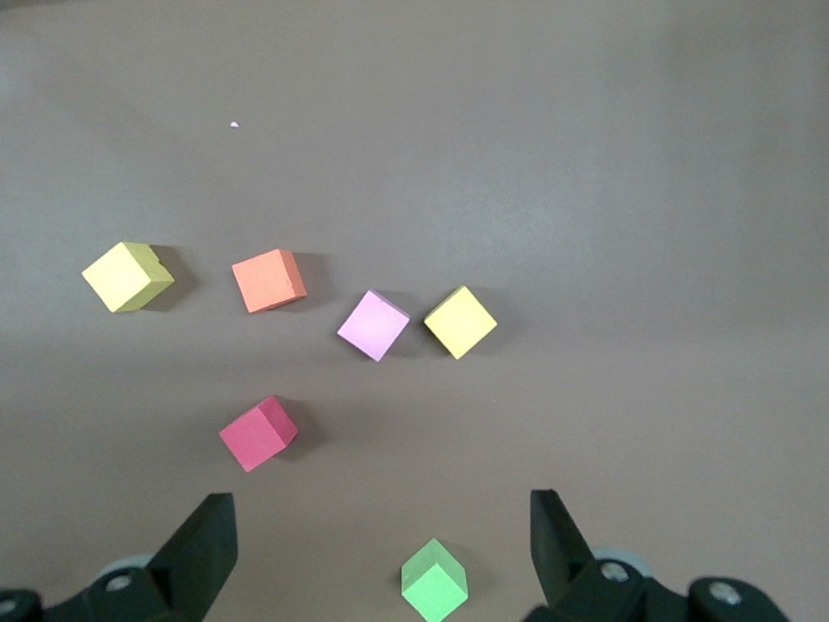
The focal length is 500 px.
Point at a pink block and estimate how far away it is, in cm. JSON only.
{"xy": [263, 430], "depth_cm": 59.0}
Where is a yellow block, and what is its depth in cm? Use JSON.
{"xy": [127, 277], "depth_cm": 58.7}
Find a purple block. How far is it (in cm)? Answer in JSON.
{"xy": [372, 327], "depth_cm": 58.9}
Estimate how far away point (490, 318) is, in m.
0.582
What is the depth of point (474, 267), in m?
0.637
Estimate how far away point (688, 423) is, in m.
0.647
